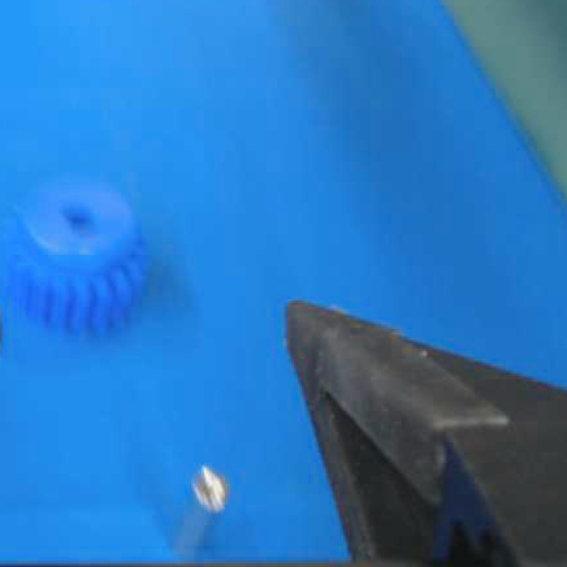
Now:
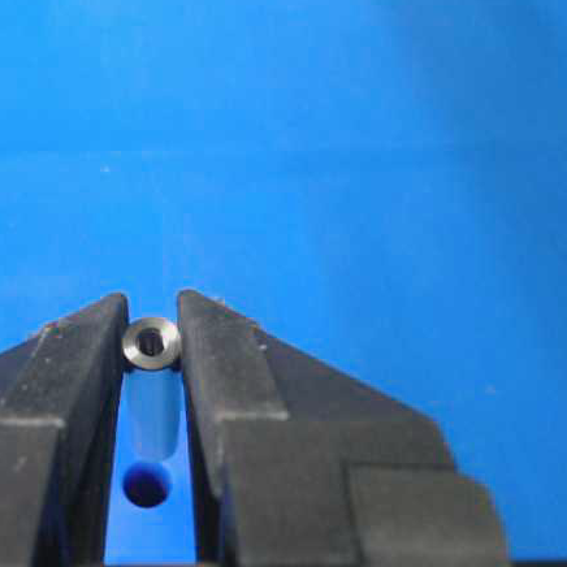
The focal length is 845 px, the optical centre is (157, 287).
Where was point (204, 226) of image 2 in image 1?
[139, 135]
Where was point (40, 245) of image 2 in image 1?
[25, 132]
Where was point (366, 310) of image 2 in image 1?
[243, 191]
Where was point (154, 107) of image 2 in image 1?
[111, 66]
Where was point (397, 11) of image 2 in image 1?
[288, 31]
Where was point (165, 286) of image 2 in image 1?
[109, 163]
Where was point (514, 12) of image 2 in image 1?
[370, 42]
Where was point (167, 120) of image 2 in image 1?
[119, 74]
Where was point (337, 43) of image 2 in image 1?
[244, 45]
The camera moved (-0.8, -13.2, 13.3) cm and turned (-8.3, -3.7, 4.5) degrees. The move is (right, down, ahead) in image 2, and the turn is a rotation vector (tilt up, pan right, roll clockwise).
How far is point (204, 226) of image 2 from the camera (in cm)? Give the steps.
In image 1: (139, 135)
Lens distortion: small
With the camera's turn undone = (139, 135) rotated by (8.3, 3.7, -4.5) degrees = (177, 4)
Disparity in y = 4 - 226 = -222 px
Pixels from centre = 4 - 287 = -283 px
Depth = (focal length * move down - pixels from centre * move ahead) / disparity = (845 * (-13.2) - (-283) * 13.3) / (-222) = (-11154 - (-3763.9)) / (-222) = -7390.1 / (-222) = 33.3 cm
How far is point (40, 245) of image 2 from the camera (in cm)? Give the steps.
In image 1: (25, 132)
Lens distortion: small
With the camera's turn undone = (25, 132) rotated by (8.3, 3.7, -4.5) degrees = (60, 12)
Disparity in y = 12 - 245 = -233 px
Pixels from centre = 12 - 287 = -275 px
Depth = (focal length * move down - pixels from centre * move ahead) / disparity = (845 * (-13.2) - (-275) * 13.3) / (-233) = (-11154 - (-3657.5)) / (-233) = -7496.5 / (-233) = 32.2 cm
